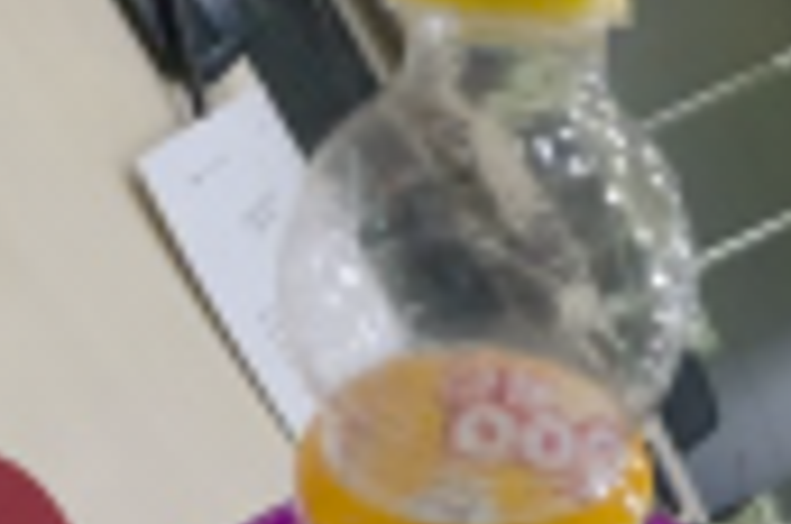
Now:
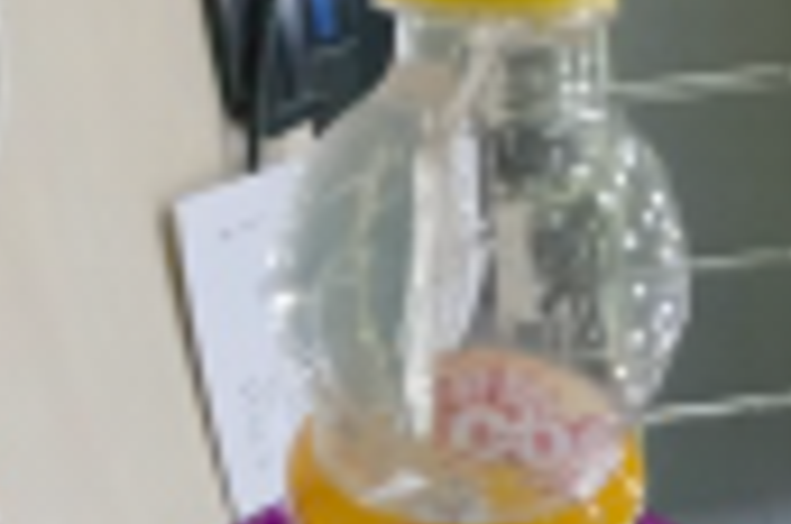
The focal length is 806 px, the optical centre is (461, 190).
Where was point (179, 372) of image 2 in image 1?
[191, 316]
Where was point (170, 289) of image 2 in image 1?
[157, 242]
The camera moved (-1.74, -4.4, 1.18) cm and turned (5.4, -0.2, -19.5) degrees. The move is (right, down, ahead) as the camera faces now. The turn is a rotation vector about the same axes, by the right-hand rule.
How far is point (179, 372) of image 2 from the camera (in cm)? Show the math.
Same point in image 1: (191, 316)
Lens distortion: too large to triangulate
Depth ~ 41.6 cm
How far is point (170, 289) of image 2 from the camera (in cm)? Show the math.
Same point in image 1: (157, 242)
Lens distortion: too large to triangulate
Depth ~ 42.0 cm
